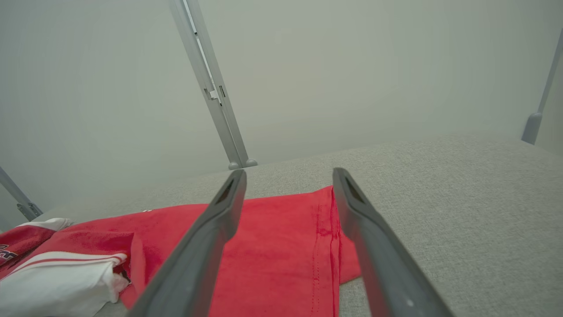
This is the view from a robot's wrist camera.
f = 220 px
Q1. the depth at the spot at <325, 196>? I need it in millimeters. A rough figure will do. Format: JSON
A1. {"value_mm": 279}

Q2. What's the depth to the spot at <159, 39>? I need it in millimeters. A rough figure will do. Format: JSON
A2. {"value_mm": 601}

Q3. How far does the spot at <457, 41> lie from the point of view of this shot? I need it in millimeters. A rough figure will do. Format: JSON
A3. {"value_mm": 557}

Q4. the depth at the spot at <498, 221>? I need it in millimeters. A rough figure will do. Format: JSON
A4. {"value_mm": 213}

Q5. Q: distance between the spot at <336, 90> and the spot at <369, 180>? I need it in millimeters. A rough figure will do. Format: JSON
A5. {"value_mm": 401}

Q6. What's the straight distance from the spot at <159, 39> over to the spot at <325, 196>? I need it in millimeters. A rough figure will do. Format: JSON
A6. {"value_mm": 641}

